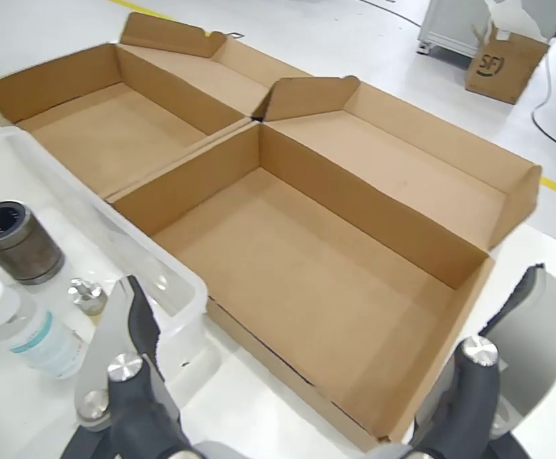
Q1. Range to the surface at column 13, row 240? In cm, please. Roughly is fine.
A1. About 30 centimetres.

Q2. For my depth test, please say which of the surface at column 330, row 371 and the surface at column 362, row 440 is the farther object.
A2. Looks like the surface at column 330, row 371.

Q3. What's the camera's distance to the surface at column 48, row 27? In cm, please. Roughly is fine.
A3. Maybe 240 centimetres.

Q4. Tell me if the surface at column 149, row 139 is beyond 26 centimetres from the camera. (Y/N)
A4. Y

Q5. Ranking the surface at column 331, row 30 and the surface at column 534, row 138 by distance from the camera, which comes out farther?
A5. That's the surface at column 331, row 30.

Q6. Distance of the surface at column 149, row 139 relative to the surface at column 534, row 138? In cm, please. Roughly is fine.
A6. Best guess: 212 centimetres.

